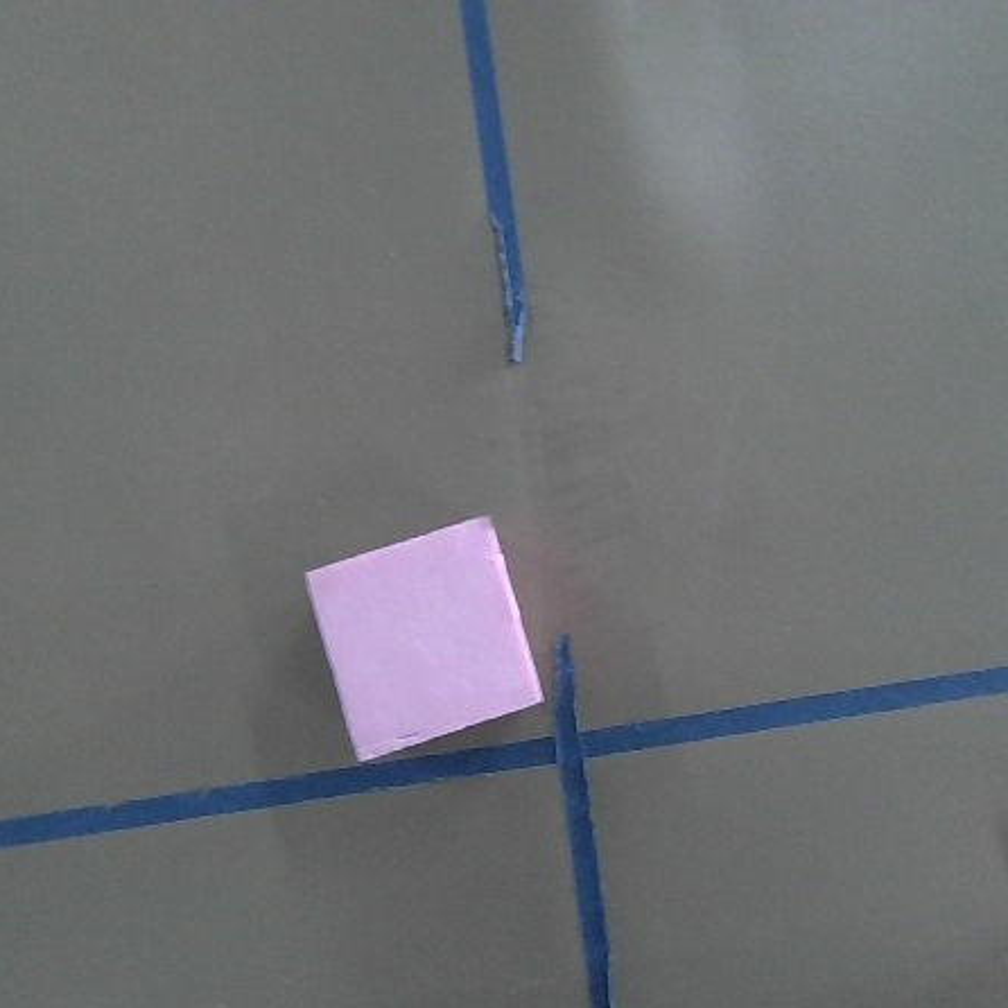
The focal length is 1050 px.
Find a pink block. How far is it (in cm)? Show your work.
Location: (430, 656)
Endpoints: (395, 546), (454, 731)
Apparent span = √((454 − 395)² + (731 − 546)²) = 194 px
Real span ≈ 6.1 cm
Distance from the camera = focal length × real span ÷ apparent span = 1050 × 6.1 ÷ 194 = 33.0 cm
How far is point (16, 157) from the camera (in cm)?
39.7
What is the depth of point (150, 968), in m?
0.373
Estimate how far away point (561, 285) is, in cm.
40.1
